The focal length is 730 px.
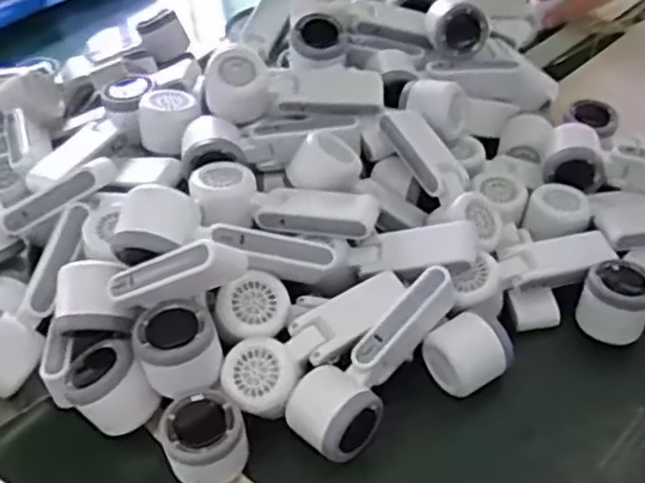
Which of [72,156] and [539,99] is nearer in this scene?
[72,156]

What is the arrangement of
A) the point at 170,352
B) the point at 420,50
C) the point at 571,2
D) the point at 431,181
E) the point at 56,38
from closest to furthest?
1. the point at 170,352
2. the point at 431,181
3. the point at 420,50
4. the point at 571,2
5. the point at 56,38

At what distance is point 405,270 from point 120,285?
22.9 centimetres

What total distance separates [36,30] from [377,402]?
0.886 metres

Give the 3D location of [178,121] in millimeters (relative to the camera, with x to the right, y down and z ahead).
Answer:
(-130, -109, 691)

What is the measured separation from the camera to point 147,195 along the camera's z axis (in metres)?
0.572

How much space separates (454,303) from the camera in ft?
1.950

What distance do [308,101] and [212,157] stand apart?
0.115 meters

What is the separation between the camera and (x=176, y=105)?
2.367 ft

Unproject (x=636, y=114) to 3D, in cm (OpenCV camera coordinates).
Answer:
(45.8, -18.5, 105.1)

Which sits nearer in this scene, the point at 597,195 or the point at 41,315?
the point at 41,315

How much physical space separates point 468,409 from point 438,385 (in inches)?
1.22

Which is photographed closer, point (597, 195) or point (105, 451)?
point (105, 451)

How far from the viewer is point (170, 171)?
0.693 meters

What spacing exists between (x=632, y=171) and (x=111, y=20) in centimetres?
86.9

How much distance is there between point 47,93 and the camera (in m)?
0.803

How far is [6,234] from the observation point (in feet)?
2.192

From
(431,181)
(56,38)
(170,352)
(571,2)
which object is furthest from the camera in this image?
(56,38)

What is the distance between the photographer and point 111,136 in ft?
2.398

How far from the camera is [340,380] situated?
55.3 centimetres

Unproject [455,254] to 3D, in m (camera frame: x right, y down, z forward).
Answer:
(0.113, 0.011, 0.611)

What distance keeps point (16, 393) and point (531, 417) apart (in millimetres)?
413

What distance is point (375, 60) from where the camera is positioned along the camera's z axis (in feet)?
2.619
